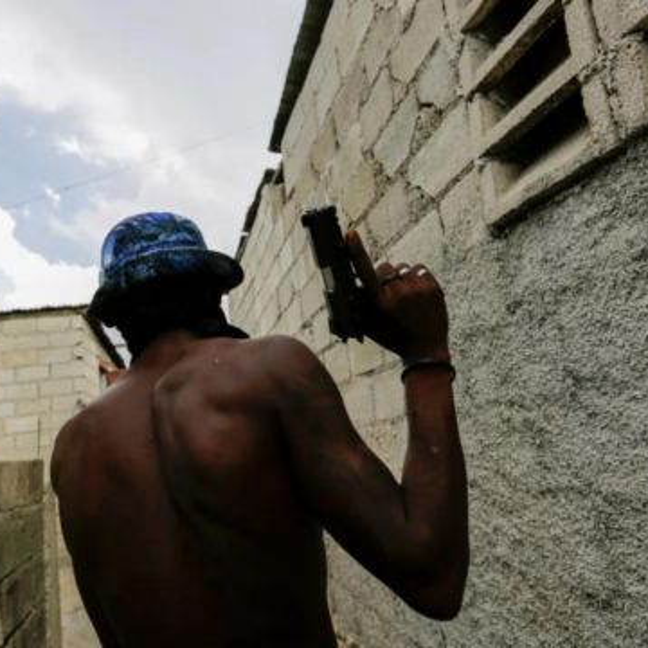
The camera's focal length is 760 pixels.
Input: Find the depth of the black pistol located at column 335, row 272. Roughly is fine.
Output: Maybe 109 cm.
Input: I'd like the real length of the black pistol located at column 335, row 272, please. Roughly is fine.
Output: It's about 19 cm long.
